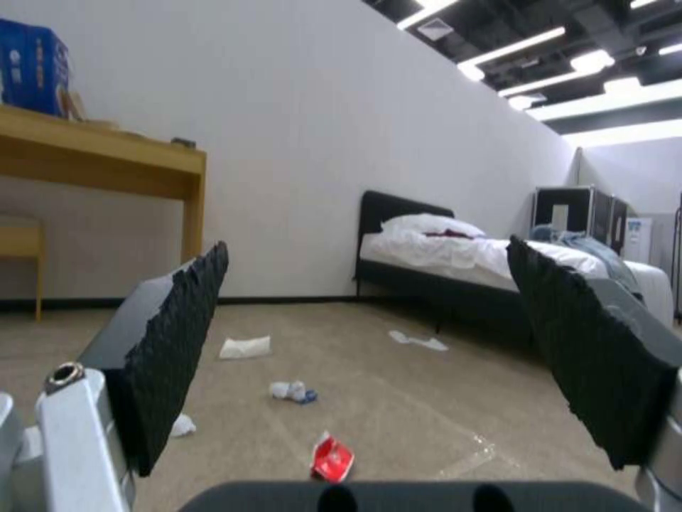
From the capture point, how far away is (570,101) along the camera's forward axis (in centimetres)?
715.7

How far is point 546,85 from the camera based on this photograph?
7.565 m

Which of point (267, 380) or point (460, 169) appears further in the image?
point (460, 169)

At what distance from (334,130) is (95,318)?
81.91 inches

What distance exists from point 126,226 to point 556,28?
717.3 centimetres

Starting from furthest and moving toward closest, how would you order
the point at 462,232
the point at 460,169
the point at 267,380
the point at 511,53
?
the point at 511,53 > the point at 460,169 > the point at 462,232 > the point at 267,380

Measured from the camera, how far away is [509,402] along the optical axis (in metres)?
1.532

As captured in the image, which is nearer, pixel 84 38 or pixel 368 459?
pixel 368 459

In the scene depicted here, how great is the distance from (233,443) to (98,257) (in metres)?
1.696

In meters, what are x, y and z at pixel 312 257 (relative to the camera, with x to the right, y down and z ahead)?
(-0.258, 0.006, 3.033)

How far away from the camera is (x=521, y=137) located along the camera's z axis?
493.4cm

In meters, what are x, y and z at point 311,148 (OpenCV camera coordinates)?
(-0.265, -0.693, 2.965)

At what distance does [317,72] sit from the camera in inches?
116.24

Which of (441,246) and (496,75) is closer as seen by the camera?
(441,246)

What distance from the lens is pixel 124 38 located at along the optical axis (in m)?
2.125

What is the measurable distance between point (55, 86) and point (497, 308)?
8.630 ft

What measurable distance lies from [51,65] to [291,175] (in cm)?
157.6

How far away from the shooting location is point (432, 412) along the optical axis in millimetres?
1362

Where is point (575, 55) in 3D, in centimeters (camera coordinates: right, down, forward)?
(459.8, -296.0, 677.8)

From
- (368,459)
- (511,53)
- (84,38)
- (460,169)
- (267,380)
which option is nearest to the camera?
(368,459)

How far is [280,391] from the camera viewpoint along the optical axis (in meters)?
1.322

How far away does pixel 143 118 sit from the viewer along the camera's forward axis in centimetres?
221.8

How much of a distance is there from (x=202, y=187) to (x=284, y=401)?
3.952 feet
